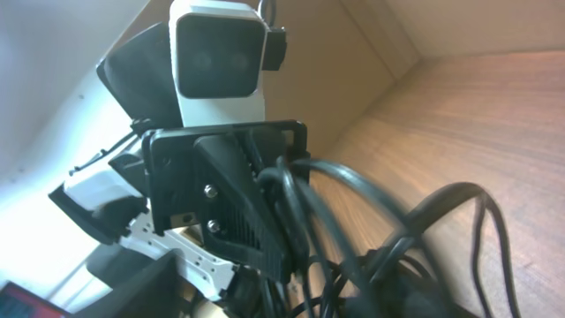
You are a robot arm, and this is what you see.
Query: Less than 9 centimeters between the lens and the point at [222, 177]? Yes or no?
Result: No.
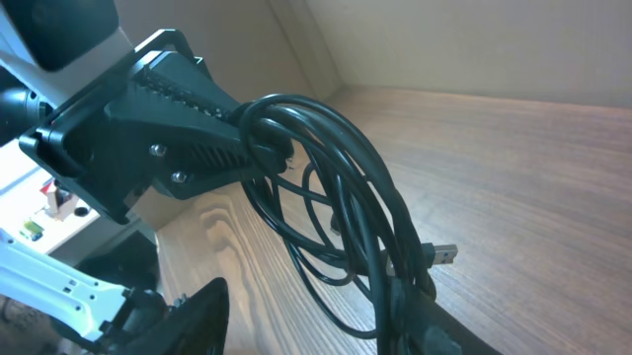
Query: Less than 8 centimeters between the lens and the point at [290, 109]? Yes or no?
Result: No.
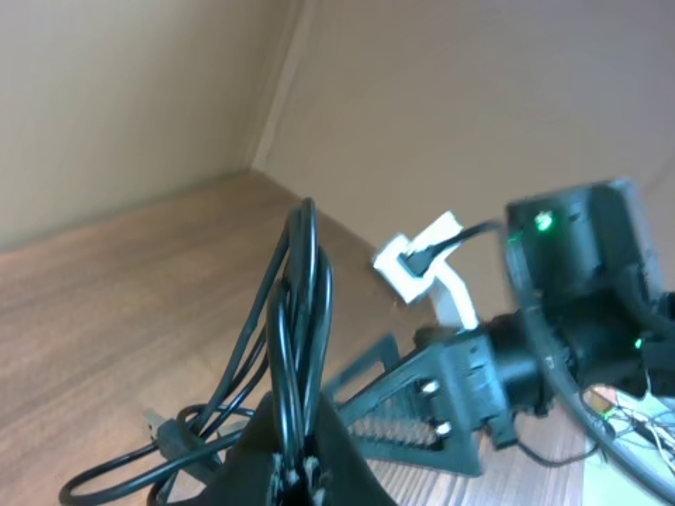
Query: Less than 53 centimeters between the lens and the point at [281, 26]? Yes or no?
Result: No.
